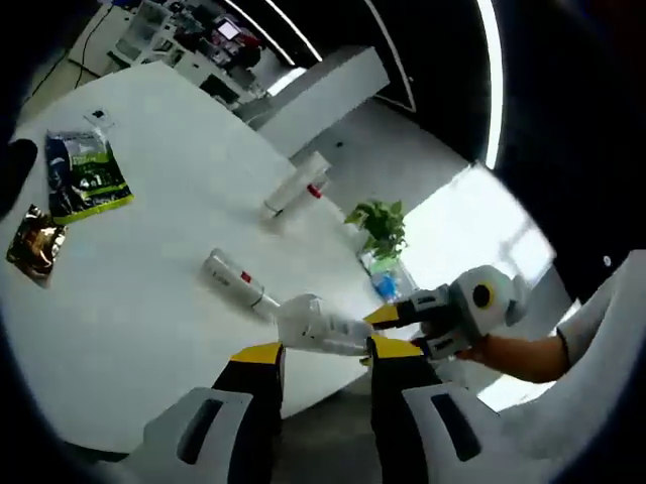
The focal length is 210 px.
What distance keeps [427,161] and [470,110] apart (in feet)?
3.37

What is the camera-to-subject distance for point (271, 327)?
10.56 inches

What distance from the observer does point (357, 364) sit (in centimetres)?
39.2

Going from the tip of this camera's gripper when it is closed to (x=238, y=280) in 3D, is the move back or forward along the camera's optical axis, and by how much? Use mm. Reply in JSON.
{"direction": "forward", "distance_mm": 109}

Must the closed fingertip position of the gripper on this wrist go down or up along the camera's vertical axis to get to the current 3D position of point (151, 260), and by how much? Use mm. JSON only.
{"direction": "up", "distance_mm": 32}

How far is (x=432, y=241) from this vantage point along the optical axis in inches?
90.03

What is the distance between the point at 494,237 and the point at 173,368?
9.151 ft

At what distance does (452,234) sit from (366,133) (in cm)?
211.4

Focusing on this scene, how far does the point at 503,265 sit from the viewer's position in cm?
181.6

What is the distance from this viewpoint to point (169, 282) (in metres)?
0.17

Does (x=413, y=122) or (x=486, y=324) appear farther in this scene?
(x=413, y=122)

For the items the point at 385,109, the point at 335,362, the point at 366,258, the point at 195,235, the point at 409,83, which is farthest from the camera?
the point at 385,109

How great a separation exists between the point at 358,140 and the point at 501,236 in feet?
8.35

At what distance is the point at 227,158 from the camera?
49.0 cm

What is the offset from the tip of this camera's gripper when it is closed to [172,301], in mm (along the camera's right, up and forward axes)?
(-147, -8, 38)

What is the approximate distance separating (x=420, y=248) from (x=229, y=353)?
245.4 centimetres

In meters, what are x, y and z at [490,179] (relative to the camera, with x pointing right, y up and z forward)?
(2.153, 0.821, 2.120)

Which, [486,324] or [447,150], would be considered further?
[447,150]

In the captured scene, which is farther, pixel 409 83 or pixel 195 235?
pixel 409 83

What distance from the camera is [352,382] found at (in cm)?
34.1

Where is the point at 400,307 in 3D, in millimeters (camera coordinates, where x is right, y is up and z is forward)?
(76, -67, 206)

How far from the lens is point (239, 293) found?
240 mm

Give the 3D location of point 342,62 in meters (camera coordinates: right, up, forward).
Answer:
(0.226, 2.503, 2.178)

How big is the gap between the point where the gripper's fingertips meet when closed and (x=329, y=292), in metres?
0.40

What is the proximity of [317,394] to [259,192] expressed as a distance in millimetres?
490

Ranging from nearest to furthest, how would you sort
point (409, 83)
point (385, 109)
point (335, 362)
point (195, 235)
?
point (195, 235) < point (335, 362) < point (409, 83) < point (385, 109)

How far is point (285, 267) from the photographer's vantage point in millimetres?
407
